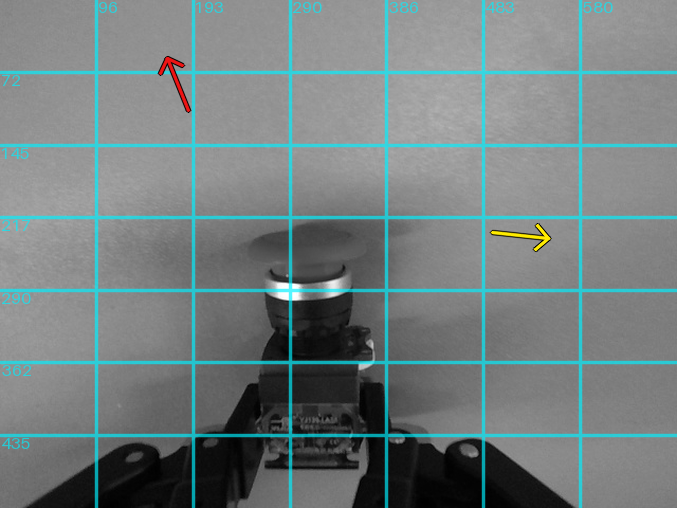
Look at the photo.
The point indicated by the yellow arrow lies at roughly 15.1 cm from the camera.
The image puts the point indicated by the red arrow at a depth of 14.6 cm.
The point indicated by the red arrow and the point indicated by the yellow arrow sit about 15.4 cm from each other.
